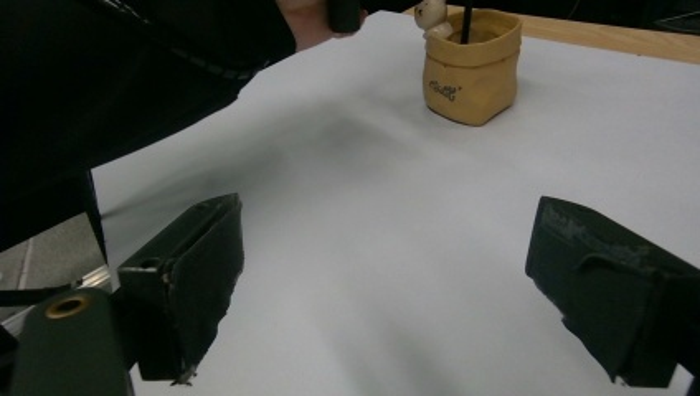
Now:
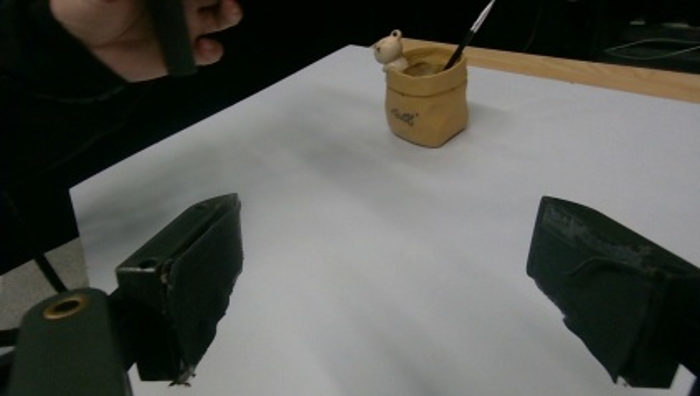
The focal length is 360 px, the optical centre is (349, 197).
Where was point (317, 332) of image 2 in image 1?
[346, 328]
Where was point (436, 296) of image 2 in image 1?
[480, 295]
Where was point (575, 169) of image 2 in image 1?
[643, 156]
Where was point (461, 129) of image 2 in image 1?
[507, 106]
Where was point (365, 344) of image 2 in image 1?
[399, 345]
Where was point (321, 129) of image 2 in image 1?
[349, 102]
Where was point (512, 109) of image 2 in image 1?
[566, 85]
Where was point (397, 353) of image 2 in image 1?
[435, 359]
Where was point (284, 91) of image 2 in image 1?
[309, 60]
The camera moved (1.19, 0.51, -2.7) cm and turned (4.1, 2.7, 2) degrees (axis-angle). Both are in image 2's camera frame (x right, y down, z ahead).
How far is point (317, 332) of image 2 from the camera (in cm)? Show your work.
Same point in image 1: (346, 328)
Lens distortion: small
Without the rotation = (346, 328) rotated by (-4.1, -2.7, -2) degrees = (334, 359)
Disparity in y = 359 − 332 = 27 px
Pixels from centre = 359 − 197 = 162 px
Depth = (focal length × move down − pixels from centre × move ahead) / disparity = (360 × 0.51 − 162 × (-2.7)) / 27 = (183.6 − (-437.4)) / 27 = 621 / 27 = 23.0 cm
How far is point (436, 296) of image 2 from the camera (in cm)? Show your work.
Same point in image 1: (480, 295)
Lens distortion: small
Without the rotation = (480, 295) rotated by (-4.1, -2.7, -2) degrees = (467, 317)
Disparity in x = 467 − 436 = 31 px
Pixels from centre = 467 − 349 = 118 px
Depth = (focal length × move right − pixels from centre × move ahead) / disparity = (360 × 1.19 − 118 × (-2.7)) / 31 = (428.4 − (-318.6)) / 31 = 747 / 31 = 24.1 cm
